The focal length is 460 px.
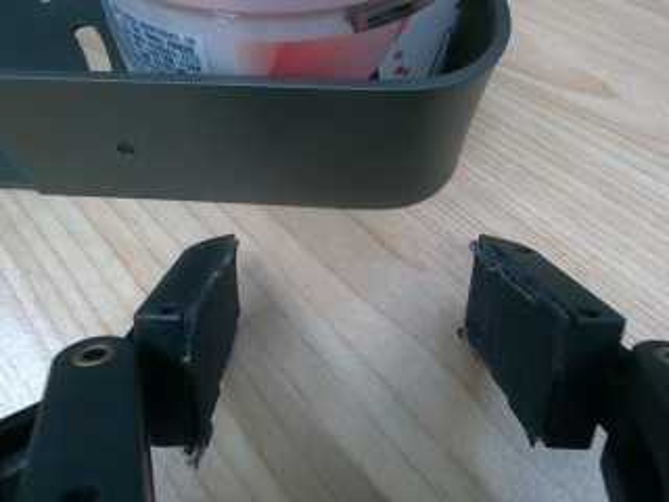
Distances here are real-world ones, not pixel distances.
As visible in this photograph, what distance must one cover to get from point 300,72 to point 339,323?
2.24 inches

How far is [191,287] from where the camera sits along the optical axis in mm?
72

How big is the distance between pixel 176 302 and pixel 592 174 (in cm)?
12.3

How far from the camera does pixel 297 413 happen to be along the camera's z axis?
9.8 centimetres

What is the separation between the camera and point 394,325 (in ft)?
0.36

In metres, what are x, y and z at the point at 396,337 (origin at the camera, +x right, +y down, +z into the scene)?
(0.014, 0.020, 0.108)

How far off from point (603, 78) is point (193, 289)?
154 mm

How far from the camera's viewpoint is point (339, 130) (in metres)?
0.10

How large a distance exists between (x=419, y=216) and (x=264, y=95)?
0.180 ft

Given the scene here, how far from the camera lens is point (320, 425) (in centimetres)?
9.7

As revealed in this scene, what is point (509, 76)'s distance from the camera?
0.15 meters

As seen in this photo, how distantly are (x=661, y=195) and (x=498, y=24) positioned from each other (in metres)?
0.07

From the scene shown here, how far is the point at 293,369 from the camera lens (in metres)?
0.10

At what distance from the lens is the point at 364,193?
0.392 feet

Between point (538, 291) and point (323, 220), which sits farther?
point (323, 220)

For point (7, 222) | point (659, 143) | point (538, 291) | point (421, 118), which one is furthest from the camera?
point (659, 143)

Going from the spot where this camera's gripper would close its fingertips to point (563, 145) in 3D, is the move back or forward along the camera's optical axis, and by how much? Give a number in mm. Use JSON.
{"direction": "forward", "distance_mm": 27}

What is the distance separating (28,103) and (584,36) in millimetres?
177

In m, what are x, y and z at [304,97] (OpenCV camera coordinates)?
(-0.006, -0.031, 0.092)

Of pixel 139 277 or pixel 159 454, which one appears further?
pixel 139 277

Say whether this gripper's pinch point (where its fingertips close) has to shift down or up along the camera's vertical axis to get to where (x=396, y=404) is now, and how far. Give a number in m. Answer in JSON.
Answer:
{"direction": "down", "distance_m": 0.027}

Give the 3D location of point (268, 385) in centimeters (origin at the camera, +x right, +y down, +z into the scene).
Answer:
(-1.5, 3.0, 10.1)

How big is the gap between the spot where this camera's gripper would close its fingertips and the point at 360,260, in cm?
0.8

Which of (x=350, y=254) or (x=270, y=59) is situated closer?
(x=270, y=59)

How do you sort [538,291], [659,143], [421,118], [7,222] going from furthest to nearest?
[659,143], [7,222], [421,118], [538,291]

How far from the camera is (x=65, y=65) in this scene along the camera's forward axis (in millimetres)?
148

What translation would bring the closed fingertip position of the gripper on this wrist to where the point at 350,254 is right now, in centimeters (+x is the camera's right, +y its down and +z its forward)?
(0.2, -0.6, 0.6)
